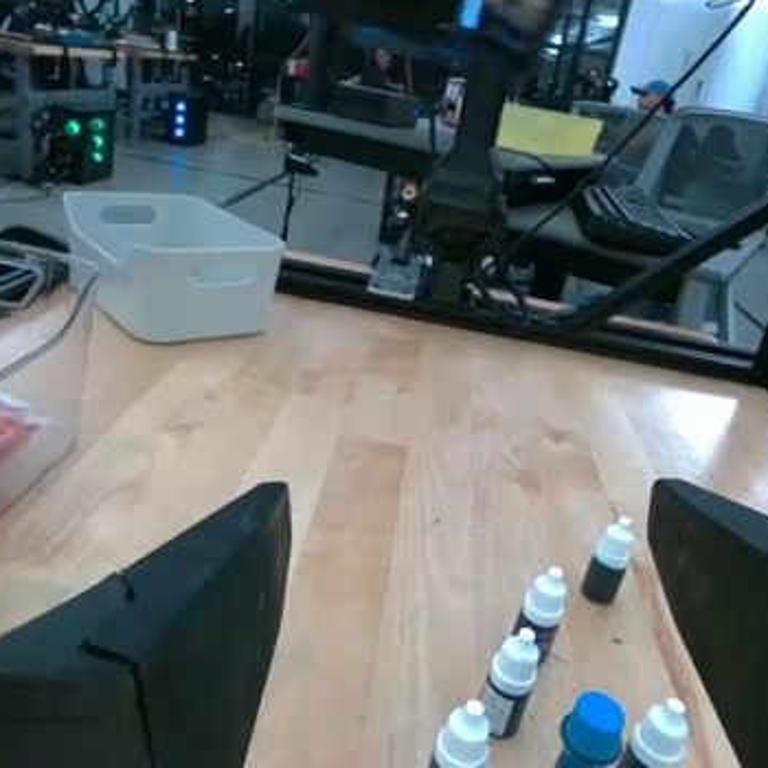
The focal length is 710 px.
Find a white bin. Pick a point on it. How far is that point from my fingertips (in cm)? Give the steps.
Where the fingertips would meet: at (468, 505), depth ≈ 11.0 cm
White bin: at (170, 257), depth ≈ 55.4 cm
Forward = object depth - fingertip depth = 55.4 - 11.0 = 44.4 cm
Right of the fingertips ≈ -19.2 cm
Down from the fingertips ≈ -11.5 cm
Total distance = sqrt(forward^2 + right^2 + down^2) = sqrt(44.4^2 + (-19.2)^2 + (-11.5)^2) = 49.7 cm
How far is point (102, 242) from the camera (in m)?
0.68
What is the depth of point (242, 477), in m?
0.43
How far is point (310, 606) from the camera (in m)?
0.34
